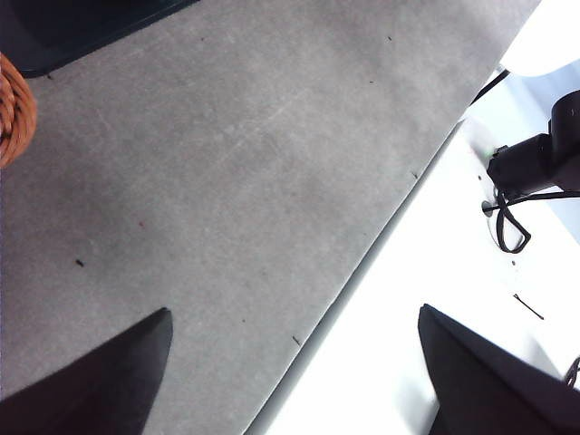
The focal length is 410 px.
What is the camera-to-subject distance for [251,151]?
0.332 metres

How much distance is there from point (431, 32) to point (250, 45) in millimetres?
269

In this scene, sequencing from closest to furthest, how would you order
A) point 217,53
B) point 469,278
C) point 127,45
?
1. point 127,45
2. point 217,53
3. point 469,278

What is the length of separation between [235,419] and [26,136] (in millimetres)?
209

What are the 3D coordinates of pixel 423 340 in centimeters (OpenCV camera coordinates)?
(3.6, 3.5, 11.6)

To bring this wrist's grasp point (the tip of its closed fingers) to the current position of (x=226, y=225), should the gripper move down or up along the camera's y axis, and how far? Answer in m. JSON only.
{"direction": "up", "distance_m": 0.024}

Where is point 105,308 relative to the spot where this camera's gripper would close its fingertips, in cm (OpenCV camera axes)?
(-11.7, 2.5, 12.8)

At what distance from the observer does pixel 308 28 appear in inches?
15.77

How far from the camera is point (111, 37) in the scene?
0.953 feet

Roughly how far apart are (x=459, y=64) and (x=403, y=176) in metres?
0.209

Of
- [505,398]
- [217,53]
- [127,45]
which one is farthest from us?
[217,53]

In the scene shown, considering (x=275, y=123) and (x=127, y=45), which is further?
(x=275, y=123)

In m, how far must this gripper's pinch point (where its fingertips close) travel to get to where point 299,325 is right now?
0.201

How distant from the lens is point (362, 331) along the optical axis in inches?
13.59

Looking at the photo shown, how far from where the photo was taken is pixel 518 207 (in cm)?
51.2

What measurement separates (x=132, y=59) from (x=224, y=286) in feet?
0.580

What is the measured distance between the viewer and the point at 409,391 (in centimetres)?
35.4

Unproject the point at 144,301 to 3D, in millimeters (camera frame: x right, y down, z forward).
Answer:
(-97, 53, 264)

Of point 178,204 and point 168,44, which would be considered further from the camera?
point 168,44

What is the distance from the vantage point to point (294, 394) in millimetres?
300

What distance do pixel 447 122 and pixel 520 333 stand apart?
0.249m

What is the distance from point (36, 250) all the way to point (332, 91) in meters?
0.281

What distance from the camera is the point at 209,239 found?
29.6 centimetres

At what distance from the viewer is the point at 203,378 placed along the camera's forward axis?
27.1cm

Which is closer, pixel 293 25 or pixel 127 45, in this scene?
pixel 127 45

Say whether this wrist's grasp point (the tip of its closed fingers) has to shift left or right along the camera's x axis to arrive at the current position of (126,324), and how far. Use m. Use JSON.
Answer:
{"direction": "left", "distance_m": 0.106}

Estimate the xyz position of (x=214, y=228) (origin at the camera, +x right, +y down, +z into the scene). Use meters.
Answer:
(-0.060, 0.008, 0.300)
